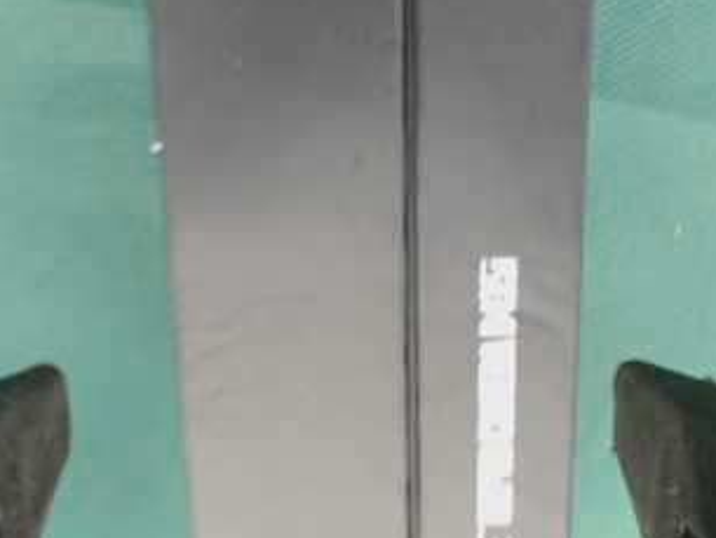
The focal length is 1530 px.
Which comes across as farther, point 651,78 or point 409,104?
point 651,78

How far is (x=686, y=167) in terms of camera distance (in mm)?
272

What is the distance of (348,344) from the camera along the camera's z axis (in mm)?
193

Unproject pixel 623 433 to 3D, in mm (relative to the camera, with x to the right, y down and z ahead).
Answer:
(28, 17, 159)

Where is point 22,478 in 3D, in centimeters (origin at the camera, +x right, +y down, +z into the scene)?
(-3.2, 2.0, 14.5)

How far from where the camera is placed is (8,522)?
142 mm

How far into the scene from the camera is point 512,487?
198mm

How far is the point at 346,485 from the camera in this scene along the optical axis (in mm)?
200

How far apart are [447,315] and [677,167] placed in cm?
9.7

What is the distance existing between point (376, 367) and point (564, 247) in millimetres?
28

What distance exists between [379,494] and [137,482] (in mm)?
115

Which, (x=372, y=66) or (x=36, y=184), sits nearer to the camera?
(x=372, y=66)

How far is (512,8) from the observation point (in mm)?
175

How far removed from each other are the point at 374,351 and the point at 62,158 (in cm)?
10.8

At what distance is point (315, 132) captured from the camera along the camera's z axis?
183 millimetres

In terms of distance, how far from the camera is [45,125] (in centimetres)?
27.8

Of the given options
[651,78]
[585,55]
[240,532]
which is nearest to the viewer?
[585,55]

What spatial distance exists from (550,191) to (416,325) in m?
0.024

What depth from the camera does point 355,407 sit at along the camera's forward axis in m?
0.196

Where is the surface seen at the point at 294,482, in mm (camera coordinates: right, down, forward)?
(-8, 28, 201)

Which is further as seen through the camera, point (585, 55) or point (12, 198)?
point (12, 198)

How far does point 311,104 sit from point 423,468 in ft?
0.166

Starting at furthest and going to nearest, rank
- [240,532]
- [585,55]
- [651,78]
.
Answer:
[651,78] → [240,532] → [585,55]
